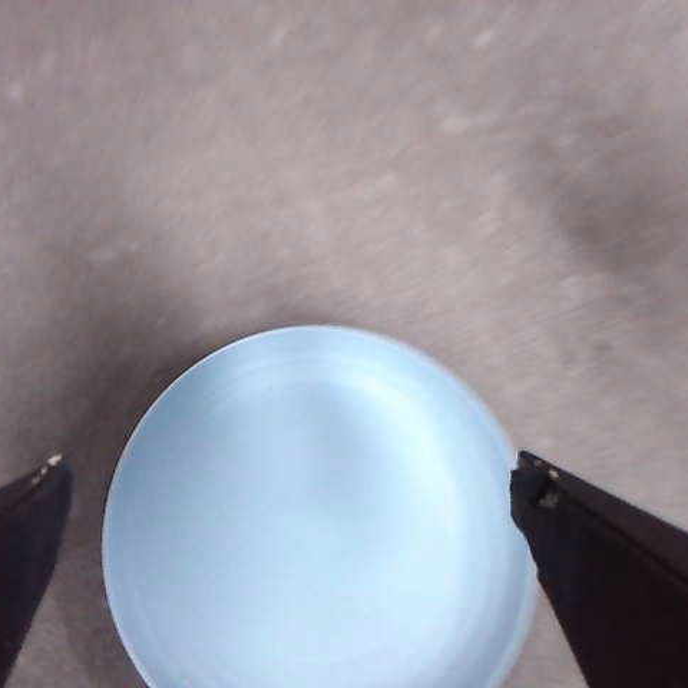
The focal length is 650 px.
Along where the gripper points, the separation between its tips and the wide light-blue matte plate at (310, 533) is 0.15 m.
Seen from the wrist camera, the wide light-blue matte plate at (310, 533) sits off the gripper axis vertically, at 0.13 m down.
